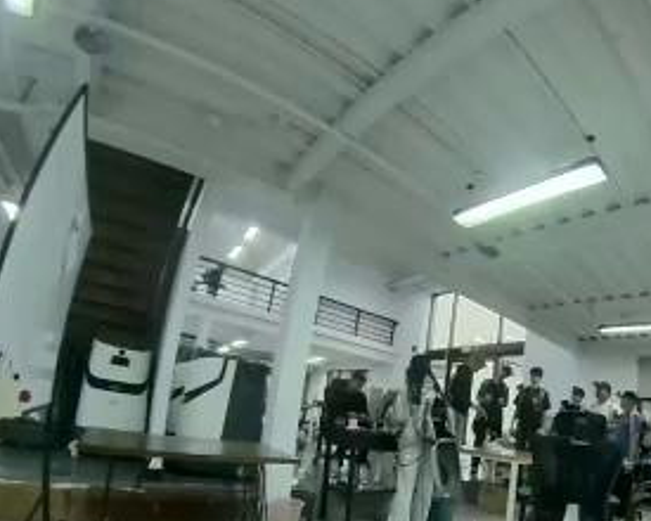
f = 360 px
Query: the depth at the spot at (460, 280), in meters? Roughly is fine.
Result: It's roughly 4.20m from the lens.
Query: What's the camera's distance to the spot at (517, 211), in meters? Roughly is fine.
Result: About 2.95m.
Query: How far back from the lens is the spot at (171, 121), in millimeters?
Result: 3037mm, roughly.
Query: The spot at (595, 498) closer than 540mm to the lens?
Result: No
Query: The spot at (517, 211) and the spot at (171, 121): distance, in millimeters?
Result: I'd say 2927mm.
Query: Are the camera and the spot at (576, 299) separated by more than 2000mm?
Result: Yes
